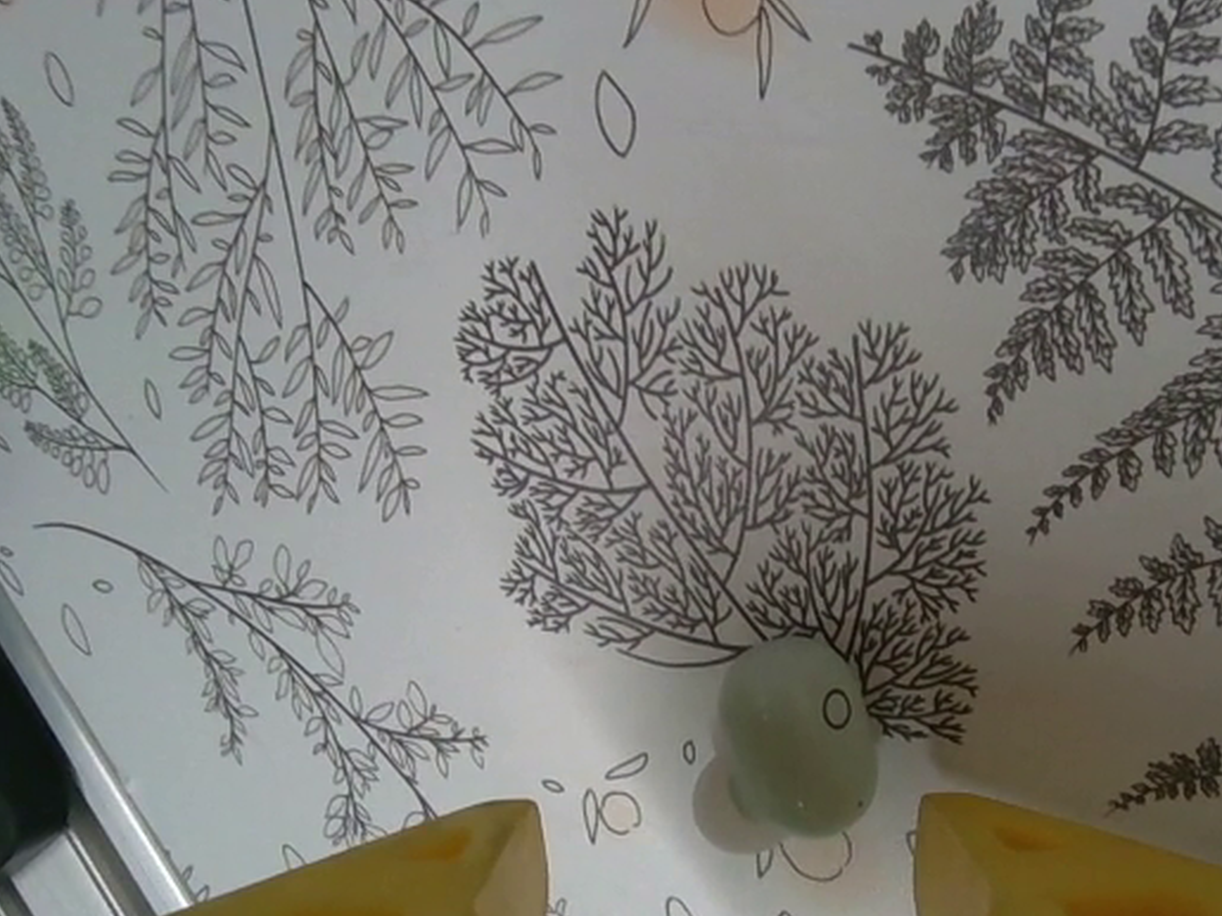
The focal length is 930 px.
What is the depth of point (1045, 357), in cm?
9.3
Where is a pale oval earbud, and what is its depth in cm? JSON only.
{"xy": [793, 734], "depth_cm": 9.7}
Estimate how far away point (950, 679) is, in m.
0.101
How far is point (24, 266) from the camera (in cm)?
14.2
